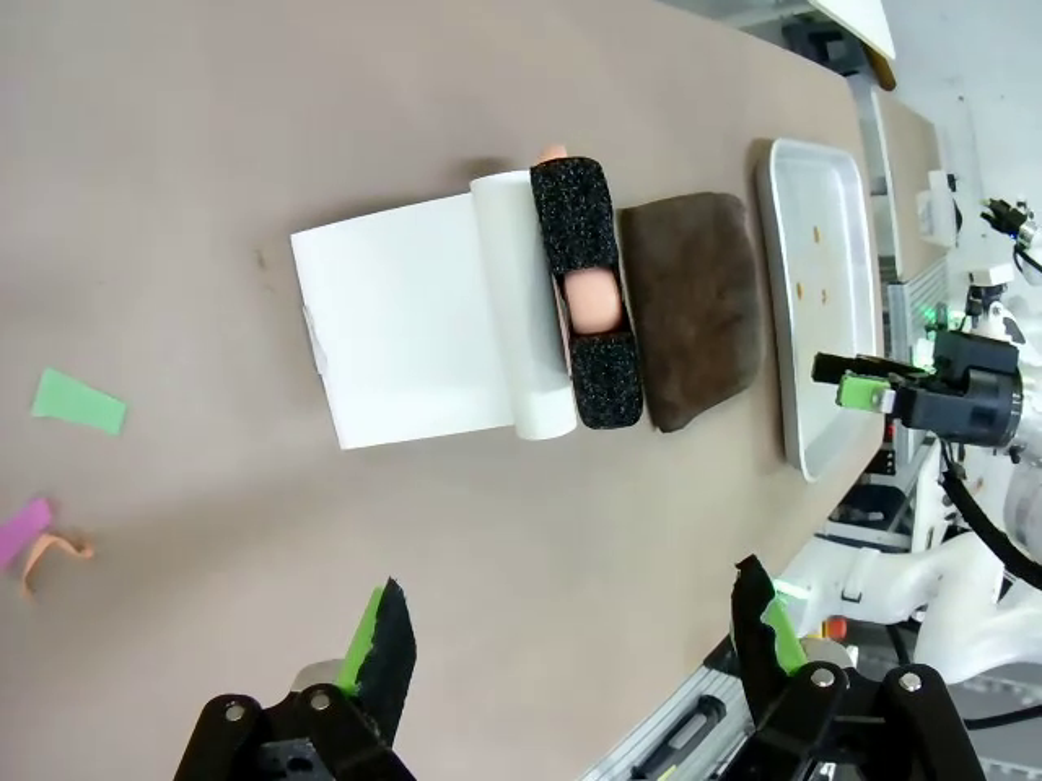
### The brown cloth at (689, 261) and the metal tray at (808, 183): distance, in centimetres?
30.6 cm

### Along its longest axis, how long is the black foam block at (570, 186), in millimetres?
32 mm

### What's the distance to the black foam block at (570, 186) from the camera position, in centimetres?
15.8 cm

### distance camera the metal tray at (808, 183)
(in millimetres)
596 mm

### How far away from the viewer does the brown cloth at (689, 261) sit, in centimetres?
42.3 cm

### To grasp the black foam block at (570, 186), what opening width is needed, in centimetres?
2.1 cm

